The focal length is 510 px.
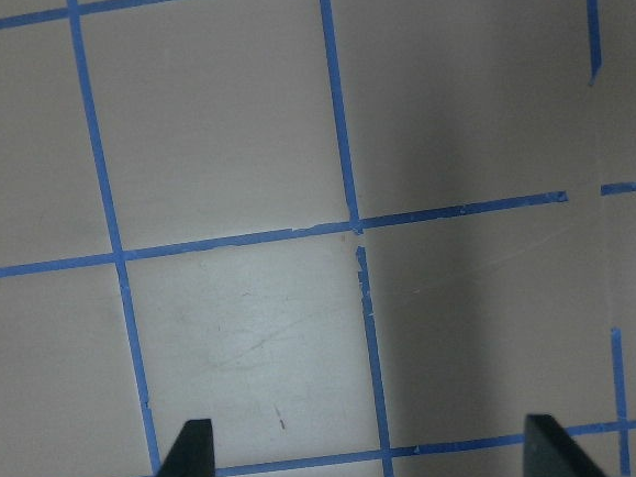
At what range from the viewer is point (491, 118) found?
0.473 m

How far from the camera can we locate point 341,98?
480 mm

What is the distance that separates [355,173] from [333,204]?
0.037 meters

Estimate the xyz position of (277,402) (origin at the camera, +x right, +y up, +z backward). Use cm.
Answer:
(-4.2, -16.9, -52.9)

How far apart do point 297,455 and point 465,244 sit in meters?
0.278

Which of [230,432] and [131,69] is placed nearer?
[131,69]

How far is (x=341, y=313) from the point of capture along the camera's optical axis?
511mm

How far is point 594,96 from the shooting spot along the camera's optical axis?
46.4 cm

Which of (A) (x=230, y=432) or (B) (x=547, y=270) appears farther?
(A) (x=230, y=432)

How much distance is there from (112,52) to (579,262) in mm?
485

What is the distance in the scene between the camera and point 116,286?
0.521 meters

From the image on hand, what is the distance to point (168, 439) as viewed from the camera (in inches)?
21.31

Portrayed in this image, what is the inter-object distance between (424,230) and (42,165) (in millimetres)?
376

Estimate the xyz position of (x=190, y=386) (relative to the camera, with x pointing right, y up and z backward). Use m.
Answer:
(-0.131, -0.152, -0.532)

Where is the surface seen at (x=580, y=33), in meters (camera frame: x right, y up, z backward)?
(0.237, 0.185, -0.457)

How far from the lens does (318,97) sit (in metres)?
0.482

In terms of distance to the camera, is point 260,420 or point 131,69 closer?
point 131,69

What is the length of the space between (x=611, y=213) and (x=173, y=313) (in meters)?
0.437

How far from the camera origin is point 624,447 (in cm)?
51.0

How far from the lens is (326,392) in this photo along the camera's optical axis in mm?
524

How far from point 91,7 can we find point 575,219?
19.45 inches
